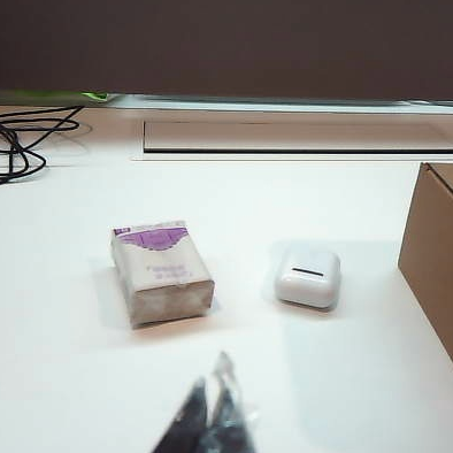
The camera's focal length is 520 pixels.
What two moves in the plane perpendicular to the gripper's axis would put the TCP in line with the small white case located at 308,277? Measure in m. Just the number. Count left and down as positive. (-0.04, 0.13)
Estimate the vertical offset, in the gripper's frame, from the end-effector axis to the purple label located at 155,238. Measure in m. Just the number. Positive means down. 0.12
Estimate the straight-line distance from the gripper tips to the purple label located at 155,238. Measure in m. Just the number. 0.27
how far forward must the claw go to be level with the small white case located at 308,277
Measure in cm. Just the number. 21
